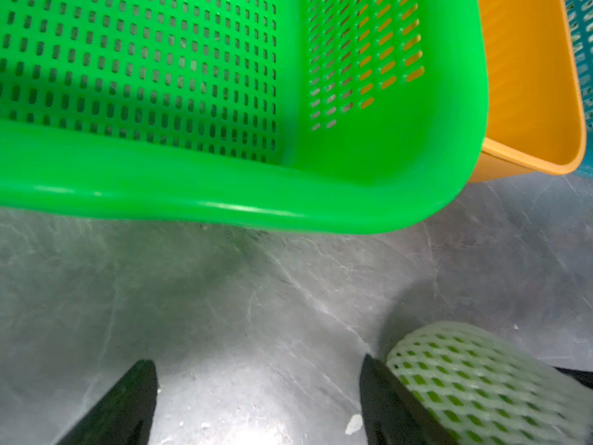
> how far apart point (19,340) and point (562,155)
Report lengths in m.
about 0.338 metres
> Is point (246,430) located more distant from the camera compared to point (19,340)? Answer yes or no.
yes
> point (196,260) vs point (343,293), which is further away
point (343,293)
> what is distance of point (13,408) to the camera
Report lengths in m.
about 0.103 metres
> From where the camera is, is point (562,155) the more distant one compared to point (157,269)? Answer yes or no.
yes
